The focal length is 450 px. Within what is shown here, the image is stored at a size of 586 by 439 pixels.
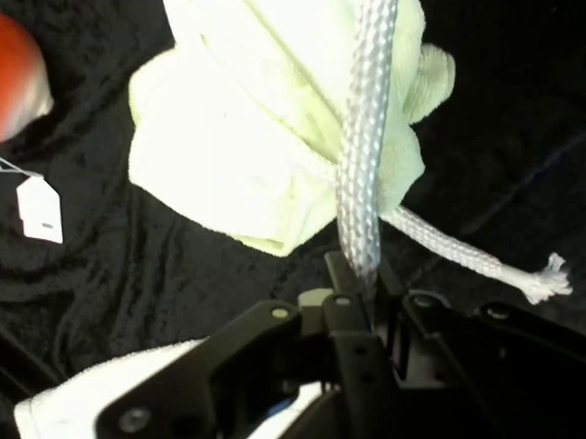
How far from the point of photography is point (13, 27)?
26.8 centimetres

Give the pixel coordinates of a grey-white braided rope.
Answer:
[362,128]

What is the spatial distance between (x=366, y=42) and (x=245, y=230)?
17.6cm

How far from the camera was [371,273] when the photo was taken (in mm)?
157

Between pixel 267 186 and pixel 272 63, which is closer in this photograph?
pixel 272 63

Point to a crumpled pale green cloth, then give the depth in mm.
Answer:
(226, 165), 271 mm

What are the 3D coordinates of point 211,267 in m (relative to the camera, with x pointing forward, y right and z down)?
(0.332, -0.061, 0.036)

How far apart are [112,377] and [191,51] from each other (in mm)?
270

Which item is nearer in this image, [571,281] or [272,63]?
[272,63]

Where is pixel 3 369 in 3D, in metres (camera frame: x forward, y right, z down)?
(0.378, -0.250, 0.130)

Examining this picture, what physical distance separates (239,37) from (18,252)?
0.26 m

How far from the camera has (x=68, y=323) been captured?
364mm

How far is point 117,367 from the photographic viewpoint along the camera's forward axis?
0.36 metres

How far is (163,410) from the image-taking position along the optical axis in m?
0.09

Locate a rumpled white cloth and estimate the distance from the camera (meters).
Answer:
(104, 391), 0.360 meters

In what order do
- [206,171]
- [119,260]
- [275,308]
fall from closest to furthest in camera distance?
1. [275,308]
2. [206,171]
3. [119,260]

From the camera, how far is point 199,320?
0.34 m

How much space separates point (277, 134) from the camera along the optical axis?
0.858 ft

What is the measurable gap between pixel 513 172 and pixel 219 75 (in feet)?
0.61

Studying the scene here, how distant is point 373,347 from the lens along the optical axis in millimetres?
99
